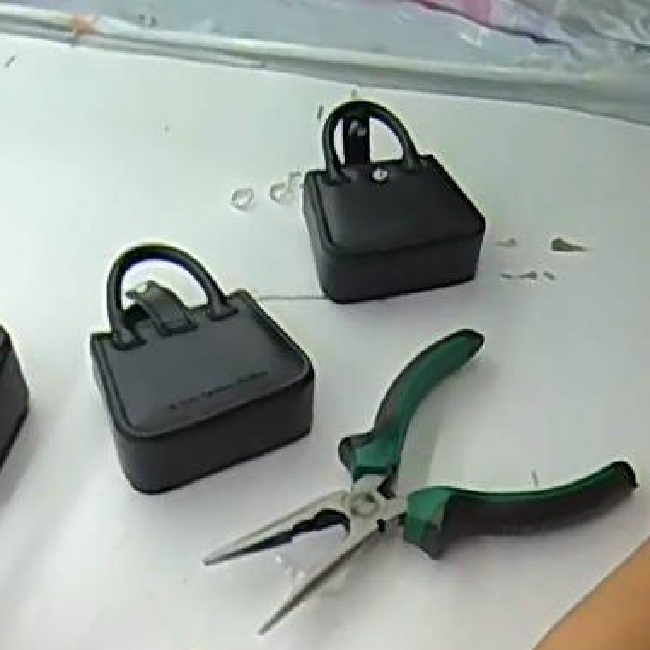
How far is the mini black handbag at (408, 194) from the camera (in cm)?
45.7
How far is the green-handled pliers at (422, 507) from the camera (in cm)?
35.5
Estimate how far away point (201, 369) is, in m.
0.365
